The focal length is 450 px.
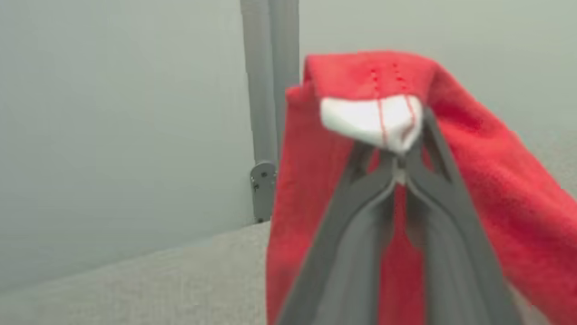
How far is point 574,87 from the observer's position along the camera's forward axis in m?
0.771

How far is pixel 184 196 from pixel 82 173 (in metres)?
0.122

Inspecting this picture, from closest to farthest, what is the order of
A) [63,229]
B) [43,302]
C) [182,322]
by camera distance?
[182,322], [43,302], [63,229]

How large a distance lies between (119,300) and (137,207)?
0.329 m

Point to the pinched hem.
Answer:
(373,119)

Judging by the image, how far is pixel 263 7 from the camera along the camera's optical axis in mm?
535

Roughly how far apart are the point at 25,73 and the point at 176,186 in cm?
21.2

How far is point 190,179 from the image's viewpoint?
623 millimetres

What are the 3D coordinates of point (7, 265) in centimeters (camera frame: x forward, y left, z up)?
(61.1, 32.5, -11.7)

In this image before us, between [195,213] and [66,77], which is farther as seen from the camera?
[195,213]

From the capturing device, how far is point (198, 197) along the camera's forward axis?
0.642m

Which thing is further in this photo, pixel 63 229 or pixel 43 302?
pixel 63 229

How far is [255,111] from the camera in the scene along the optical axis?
605mm

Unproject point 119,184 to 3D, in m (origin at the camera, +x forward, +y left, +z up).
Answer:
(0.598, 0.201, -0.024)

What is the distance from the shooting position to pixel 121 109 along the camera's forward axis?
0.548 meters

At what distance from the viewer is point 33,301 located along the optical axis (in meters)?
0.314

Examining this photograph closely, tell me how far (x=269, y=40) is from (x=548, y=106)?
0.570 metres

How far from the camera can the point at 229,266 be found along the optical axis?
0.321 meters
